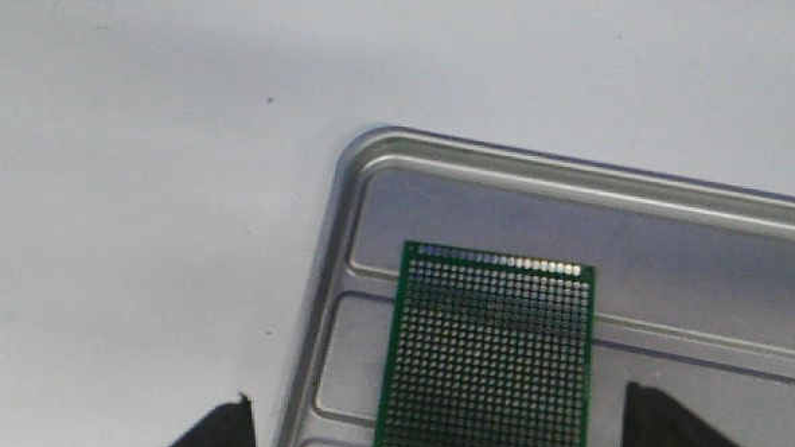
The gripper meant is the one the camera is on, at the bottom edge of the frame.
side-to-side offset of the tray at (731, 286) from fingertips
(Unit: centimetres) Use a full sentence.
The left-right offset of the tray at (731, 286) with respect to the end effector is 9.0 centimetres to the right.
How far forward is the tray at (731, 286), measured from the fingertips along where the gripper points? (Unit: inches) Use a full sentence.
Depth-wise, along the approach, the tray at (731, 286) lies in front of the fingers by 3.7 inches.
